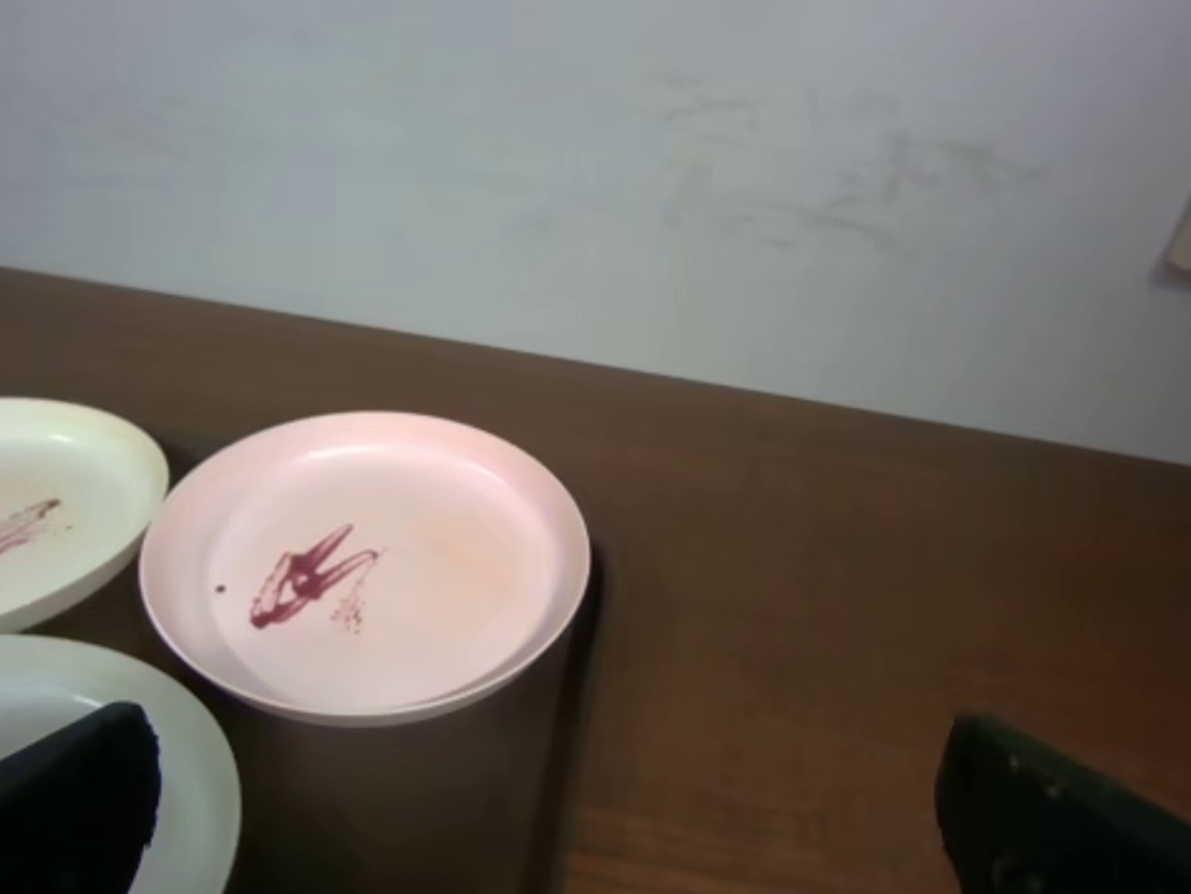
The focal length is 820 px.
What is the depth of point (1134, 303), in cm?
56.7
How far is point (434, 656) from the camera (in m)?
0.33
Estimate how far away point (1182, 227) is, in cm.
53.6
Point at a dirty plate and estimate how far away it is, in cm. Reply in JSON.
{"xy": [363, 570], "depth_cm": 36.5}
